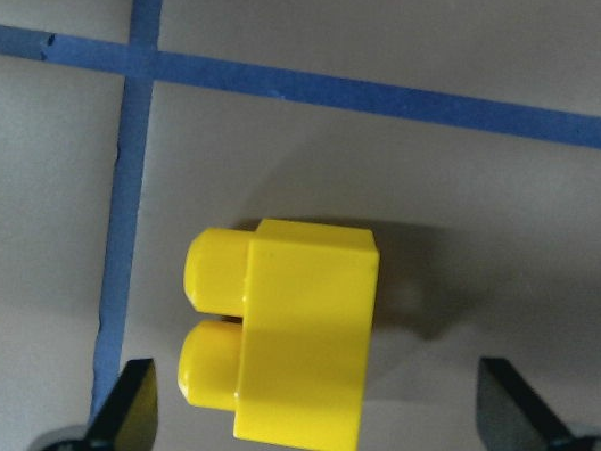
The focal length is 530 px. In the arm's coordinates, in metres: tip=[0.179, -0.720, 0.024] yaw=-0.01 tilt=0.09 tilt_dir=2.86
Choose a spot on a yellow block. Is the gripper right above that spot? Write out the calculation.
Yellow block: pixel (285, 370)
Going straight down, the gripper lands at: (320, 369)
Offset right in the picture ≈ -0.010 m
Offset up in the picture ≈ 0.003 m
Picture right, in the arm's axes = (cos(yaw), sin(yaw)) = (cos(-0.01), sin(-0.01)) = (1.000, -0.010)
Picture up, in the arm's axes = (-sin(yaw), cos(yaw)) = (0.010, 1.000)
Move = offset right × picture right + offset up × picture up = -0.010 × (1.000, -0.010) + 0.003 × (0.010, 1.000) = (-0.010, 0.003) m
Goal = tip + move = (0.179, -0.720) + (-0.010, 0.003) = (0.169, -0.717) m
Length of the move = √((-0.010)² + 0.003²) = 0.010 m
Lined up (within 0.02 m)? 0.010 < 0.02, so yes
